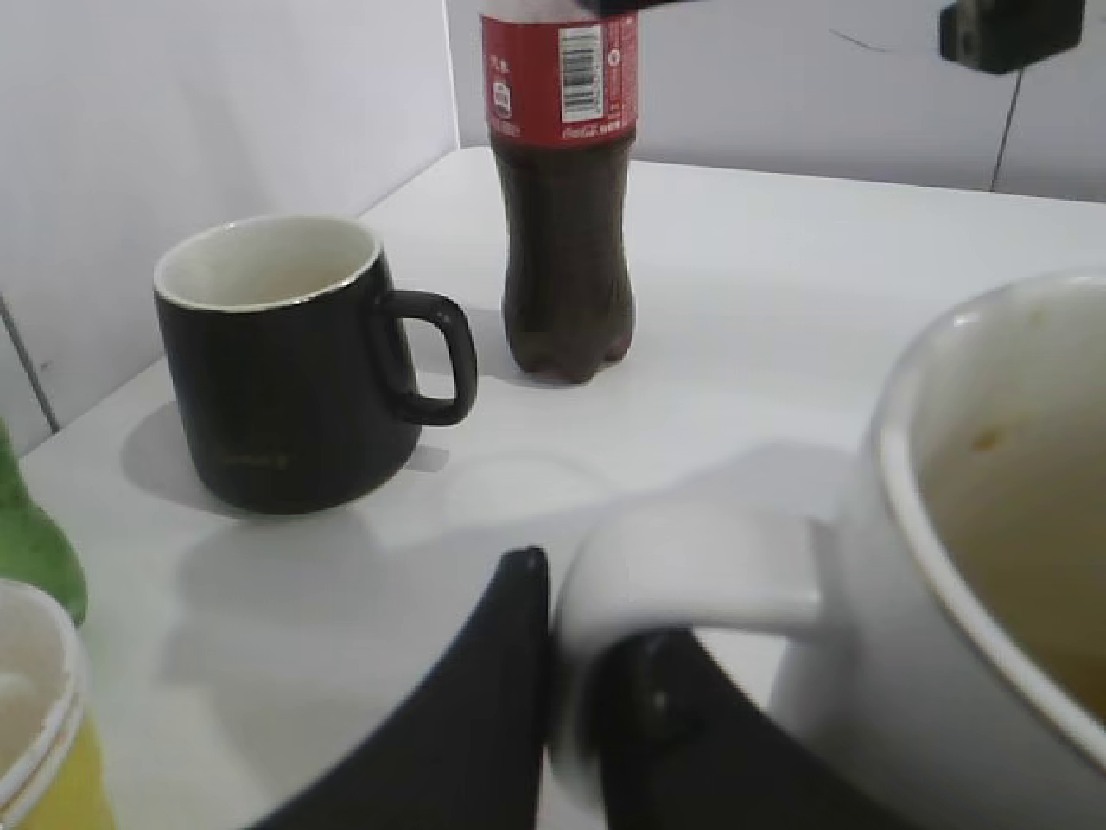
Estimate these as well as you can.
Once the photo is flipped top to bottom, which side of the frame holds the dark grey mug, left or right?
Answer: left
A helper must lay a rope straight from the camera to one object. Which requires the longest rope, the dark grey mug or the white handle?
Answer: the dark grey mug
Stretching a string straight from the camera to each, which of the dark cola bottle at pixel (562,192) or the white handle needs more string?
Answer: the dark cola bottle
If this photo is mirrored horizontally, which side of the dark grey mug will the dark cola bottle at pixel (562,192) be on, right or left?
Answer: left
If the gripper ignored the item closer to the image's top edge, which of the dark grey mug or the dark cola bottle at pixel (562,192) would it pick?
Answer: the dark grey mug
